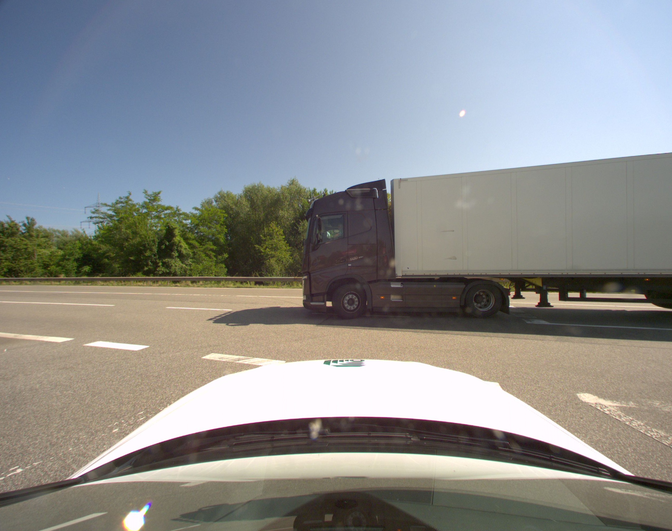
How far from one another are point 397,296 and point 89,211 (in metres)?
44.5

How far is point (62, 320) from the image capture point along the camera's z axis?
7680 mm

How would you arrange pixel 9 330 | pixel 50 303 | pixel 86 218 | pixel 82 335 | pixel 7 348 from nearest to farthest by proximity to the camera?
1. pixel 7 348
2. pixel 82 335
3. pixel 9 330
4. pixel 50 303
5. pixel 86 218

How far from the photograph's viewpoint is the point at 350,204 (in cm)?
732

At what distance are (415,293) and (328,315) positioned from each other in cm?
260

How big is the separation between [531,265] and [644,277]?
8.25 feet

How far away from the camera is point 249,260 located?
37.5 metres

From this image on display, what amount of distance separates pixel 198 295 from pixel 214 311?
19.1 feet

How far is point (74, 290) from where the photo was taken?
61.6 feet

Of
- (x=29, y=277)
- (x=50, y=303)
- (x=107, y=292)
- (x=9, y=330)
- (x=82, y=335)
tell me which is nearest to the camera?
(x=82, y=335)

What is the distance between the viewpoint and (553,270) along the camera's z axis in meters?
6.42

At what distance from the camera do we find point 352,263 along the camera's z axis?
7.21 meters

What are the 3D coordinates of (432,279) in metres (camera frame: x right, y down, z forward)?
(3.45, 0.55, 9.43)

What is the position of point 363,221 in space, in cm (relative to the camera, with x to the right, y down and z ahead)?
(66, -123, 729)

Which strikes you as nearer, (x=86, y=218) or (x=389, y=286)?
(x=389, y=286)

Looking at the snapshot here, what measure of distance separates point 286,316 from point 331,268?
2.04 m

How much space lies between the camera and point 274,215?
34.5 m

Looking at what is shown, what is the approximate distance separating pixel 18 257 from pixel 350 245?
46081mm

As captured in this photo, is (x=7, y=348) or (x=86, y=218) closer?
(x=7, y=348)

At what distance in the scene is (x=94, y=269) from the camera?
1347 inches

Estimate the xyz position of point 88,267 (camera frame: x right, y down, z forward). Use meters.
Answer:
(-31.46, 0.38, 31.34)

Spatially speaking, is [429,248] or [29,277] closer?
[429,248]

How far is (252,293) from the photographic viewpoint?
14.5 meters
